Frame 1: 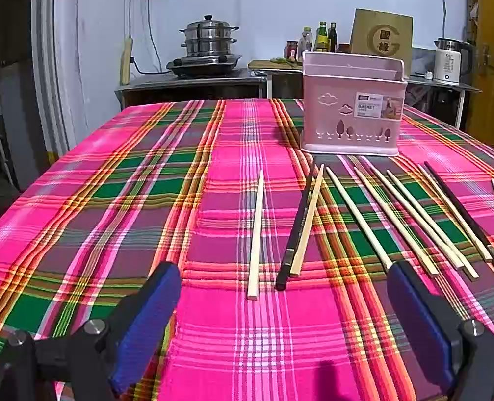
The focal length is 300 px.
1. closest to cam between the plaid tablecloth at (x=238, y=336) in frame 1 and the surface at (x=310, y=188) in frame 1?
plaid tablecloth at (x=238, y=336) in frame 1
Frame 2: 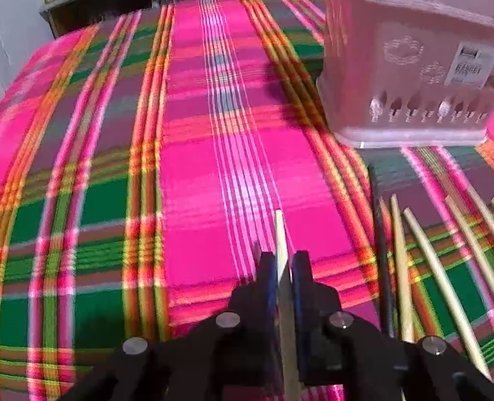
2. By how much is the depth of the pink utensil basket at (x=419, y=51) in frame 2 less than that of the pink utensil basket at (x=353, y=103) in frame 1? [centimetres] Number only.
23.2
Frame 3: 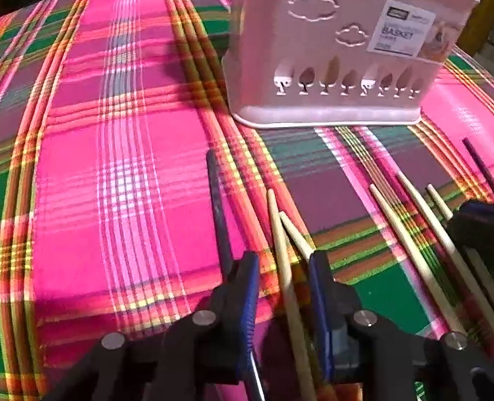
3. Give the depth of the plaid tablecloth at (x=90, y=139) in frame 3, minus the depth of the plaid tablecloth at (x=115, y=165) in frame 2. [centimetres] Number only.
-4.7
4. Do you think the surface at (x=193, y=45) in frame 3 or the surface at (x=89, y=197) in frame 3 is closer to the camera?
surface at (x=89, y=197) in frame 3
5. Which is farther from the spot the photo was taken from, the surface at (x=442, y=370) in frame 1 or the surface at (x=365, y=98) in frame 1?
surface at (x=365, y=98) in frame 1
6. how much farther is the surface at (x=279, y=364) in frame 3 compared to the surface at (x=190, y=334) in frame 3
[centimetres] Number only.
3.2
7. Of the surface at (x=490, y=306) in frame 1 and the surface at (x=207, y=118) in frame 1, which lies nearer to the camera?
surface at (x=490, y=306) in frame 1
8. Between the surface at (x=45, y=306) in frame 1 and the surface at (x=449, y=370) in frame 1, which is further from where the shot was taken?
surface at (x=45, y=306) in frame 1
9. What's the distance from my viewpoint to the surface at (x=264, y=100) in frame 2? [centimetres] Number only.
24.1
